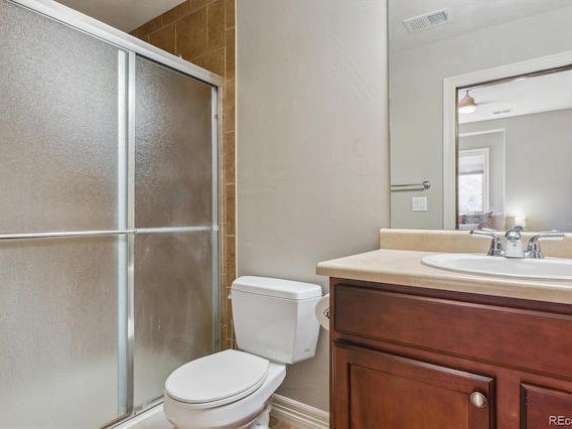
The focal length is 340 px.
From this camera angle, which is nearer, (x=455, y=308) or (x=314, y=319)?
(x=455, y=308)

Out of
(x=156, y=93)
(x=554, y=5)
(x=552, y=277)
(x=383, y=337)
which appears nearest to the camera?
(x=552, y=277)

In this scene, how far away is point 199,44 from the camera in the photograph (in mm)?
2137

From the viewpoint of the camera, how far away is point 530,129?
1219mm

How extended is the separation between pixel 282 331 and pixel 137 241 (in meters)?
0.80

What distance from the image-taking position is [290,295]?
1507mm

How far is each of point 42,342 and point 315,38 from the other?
1.75m

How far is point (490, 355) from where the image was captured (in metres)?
0.75

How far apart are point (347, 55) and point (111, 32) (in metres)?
1.05

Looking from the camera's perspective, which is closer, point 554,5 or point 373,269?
point 373,269

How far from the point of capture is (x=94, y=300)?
1493 mm

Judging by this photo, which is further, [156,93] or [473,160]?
[156,93]

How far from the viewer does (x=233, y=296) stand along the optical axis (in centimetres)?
169

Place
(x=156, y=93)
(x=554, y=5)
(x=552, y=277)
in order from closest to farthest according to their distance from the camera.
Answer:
(x=552, y=277) → (x=554, y=5) → (x=156, y=93)

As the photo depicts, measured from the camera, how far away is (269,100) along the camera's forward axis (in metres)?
1.82

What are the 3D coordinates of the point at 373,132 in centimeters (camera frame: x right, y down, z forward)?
(38, -36, 151)

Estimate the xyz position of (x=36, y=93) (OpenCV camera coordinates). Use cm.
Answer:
(-94, -46, 130)

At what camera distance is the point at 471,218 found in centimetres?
133

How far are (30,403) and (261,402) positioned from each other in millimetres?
861

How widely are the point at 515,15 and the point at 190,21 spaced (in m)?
1.79

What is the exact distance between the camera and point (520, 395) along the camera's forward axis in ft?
2.37

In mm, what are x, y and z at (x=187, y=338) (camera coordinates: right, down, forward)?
(-538, 682, 1891)

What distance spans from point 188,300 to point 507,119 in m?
1.71
